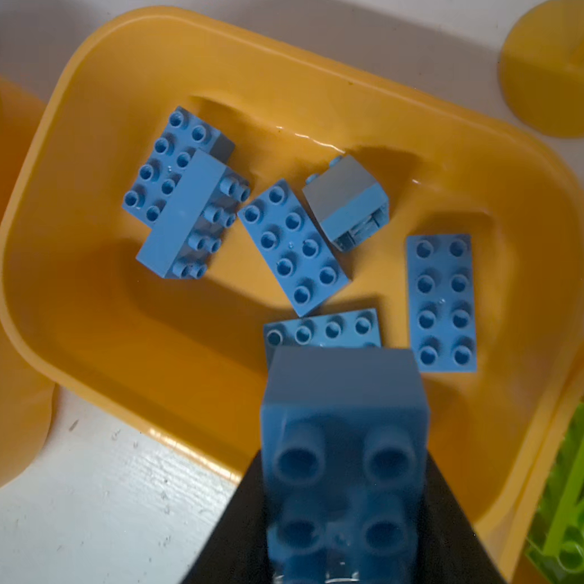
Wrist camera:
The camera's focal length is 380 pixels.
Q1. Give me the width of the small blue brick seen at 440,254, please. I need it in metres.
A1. I'd put it at 0.032 metres.

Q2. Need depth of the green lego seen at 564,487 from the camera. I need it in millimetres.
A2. Roughly 166 millimetres from the viewpoint.

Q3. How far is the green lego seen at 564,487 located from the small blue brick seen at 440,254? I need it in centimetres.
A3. It's about 10.9 centimetres.

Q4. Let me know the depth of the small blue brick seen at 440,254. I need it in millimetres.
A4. 190 millimetres from the camera.

